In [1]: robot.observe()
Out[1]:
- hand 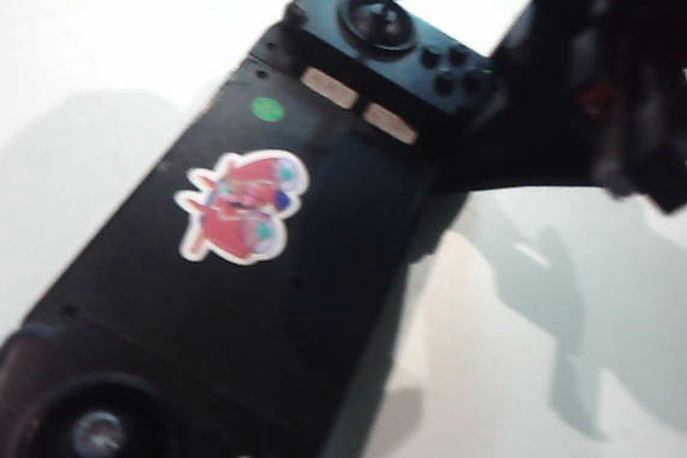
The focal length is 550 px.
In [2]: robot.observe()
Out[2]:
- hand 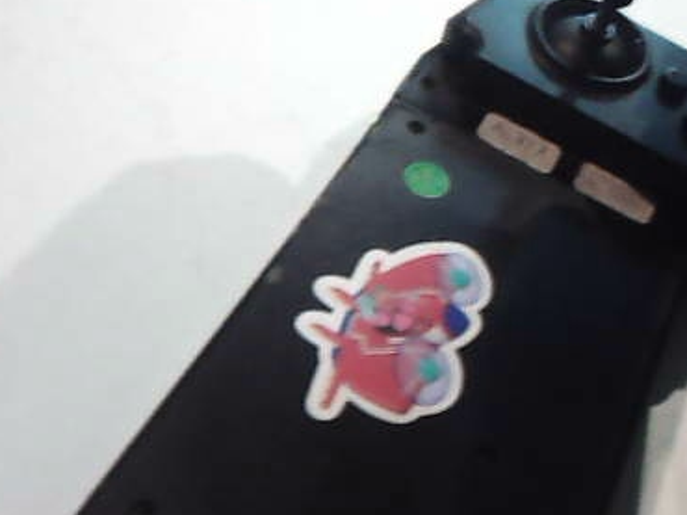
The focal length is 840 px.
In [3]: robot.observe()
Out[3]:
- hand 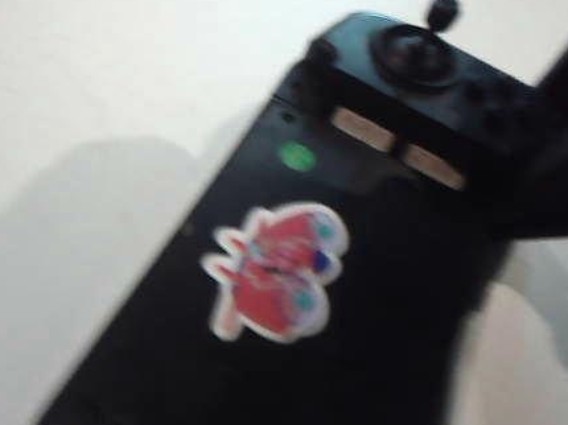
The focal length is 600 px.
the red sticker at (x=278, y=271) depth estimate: 15.3cm
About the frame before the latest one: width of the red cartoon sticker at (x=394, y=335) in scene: 3.5cm
